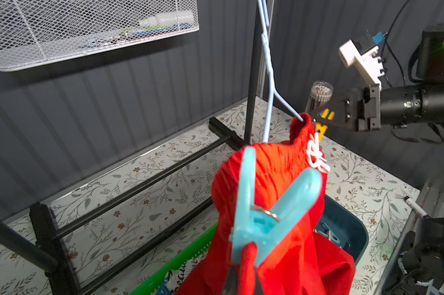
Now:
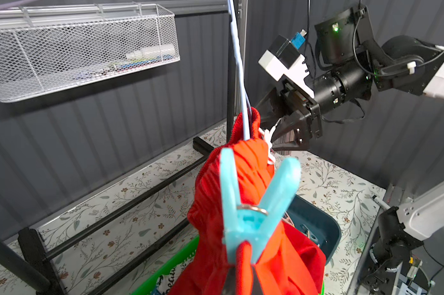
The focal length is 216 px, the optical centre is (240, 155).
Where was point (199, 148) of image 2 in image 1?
[215, 130]
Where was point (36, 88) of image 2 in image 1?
[38, 56]
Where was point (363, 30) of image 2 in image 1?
moved
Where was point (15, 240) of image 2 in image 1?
[27, 214]
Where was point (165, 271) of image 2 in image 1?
[175, 265]
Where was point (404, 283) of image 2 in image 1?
out of view
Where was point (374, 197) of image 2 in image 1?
[406, 198]
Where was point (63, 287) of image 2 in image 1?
[72, 268]
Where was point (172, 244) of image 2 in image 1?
[183, 232]
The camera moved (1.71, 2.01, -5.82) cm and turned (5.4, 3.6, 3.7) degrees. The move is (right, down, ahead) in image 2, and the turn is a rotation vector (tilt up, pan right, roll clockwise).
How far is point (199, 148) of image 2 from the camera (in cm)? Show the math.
In image 1: (215, 130)
Lens distortion: small
Corrected for the turn = (215, 130) rotated by (-5.4, -3.6, -3.7) degrees = (200, 152)
Shift in y = 152 - 148 = 4 px, too small to triangulate
Depth ~ 85.1 cm
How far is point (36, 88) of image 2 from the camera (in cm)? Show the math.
In image 1: (38, 56)
Lens distortion: small, but non-square pixels can throw off triangulation
Depth ~ 40.4 cm
